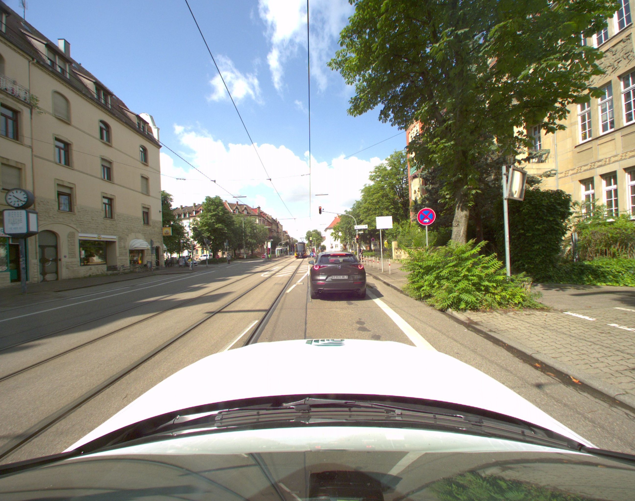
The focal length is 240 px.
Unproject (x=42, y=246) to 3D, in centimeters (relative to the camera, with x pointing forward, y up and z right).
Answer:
(1657, 19, -1947)

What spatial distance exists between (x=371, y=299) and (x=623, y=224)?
1092 centimetres

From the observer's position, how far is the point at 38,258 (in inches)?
623

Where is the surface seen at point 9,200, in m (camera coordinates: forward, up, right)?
(13.66, 2.77, -17.95)

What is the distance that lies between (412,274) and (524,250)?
4052 millimetres

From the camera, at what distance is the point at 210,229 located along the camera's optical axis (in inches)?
1771

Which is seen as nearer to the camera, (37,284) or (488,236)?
(488,236)

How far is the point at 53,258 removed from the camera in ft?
56.9

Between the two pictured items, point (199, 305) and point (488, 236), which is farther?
point (488, 236)

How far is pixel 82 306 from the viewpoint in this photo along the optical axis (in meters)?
8.48

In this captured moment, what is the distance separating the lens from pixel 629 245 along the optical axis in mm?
9637

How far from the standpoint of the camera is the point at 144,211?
27.0m

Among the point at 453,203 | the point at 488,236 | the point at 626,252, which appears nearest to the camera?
the point at 453,203

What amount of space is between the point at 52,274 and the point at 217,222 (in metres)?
30.3

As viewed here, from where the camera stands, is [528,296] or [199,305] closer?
[528,296]

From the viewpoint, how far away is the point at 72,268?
18.2 m

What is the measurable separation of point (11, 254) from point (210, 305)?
59.5 ft

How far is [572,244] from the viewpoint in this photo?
434 inches

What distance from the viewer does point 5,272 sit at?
46.2 ft

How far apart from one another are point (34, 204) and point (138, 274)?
11.3 m

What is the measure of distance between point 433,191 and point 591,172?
786cm

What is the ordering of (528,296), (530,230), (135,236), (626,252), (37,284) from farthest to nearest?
(135,236)
(37,284)
(626,252)
(530,230)
(528,296)

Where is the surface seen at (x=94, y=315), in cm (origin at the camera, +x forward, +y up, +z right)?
(663, -183, -633)
